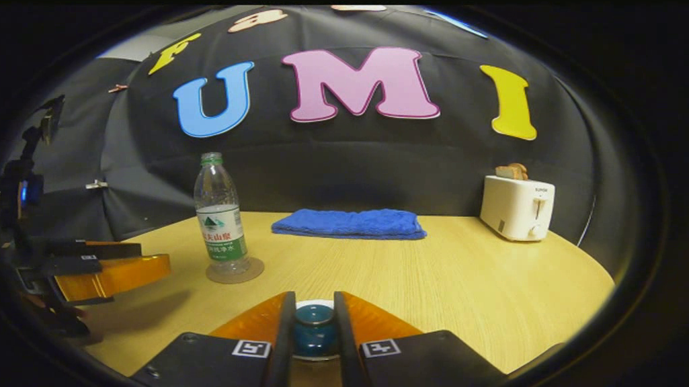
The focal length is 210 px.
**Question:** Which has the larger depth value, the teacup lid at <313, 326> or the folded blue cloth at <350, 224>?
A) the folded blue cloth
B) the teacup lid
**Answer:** A)

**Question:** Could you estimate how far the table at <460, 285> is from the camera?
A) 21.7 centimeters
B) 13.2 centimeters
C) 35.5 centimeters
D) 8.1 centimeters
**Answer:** A)

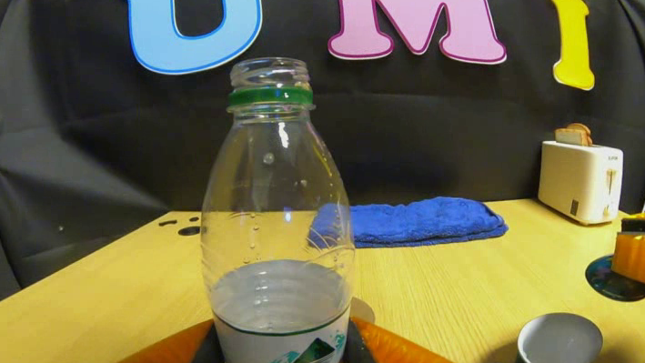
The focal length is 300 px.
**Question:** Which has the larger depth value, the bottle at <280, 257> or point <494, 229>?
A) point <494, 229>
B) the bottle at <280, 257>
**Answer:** A)

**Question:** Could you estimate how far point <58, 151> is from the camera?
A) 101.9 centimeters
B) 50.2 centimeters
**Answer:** B)

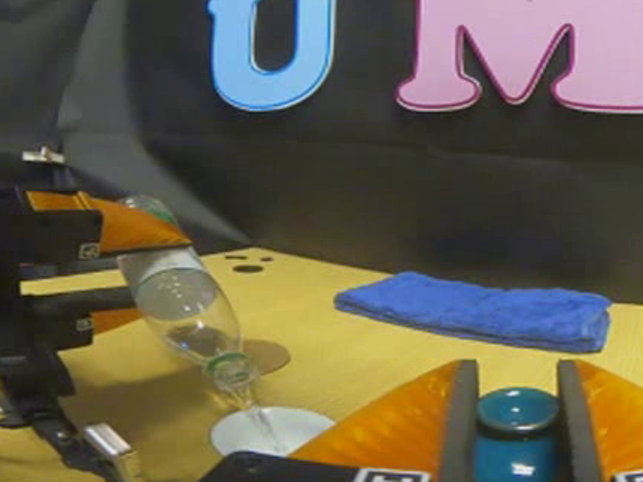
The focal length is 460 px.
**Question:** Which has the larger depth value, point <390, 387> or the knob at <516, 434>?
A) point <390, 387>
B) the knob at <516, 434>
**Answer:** A)

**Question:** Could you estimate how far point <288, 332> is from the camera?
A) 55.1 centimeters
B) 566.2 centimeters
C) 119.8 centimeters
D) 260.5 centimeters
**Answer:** A)

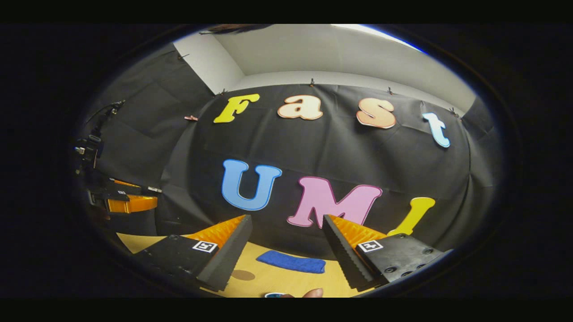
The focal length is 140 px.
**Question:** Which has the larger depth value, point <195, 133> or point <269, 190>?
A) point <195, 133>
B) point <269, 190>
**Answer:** A)

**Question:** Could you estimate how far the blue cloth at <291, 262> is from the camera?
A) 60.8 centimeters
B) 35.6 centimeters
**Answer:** A)

